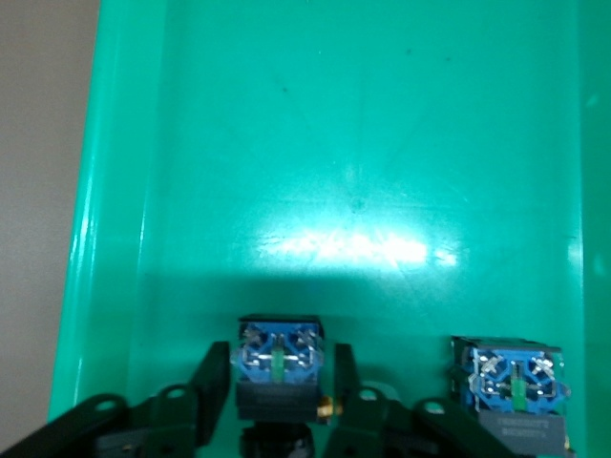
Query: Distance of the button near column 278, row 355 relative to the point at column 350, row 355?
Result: 2.8 centimetres
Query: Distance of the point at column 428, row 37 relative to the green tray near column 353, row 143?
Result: 6.8 centimetres
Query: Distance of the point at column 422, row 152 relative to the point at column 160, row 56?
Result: 14.5 centimetres
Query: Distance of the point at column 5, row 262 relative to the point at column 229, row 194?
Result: 12.0 centimetres
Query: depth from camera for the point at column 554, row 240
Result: 17.4 centimetres
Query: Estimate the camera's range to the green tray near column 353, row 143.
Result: 18.4 centimetres
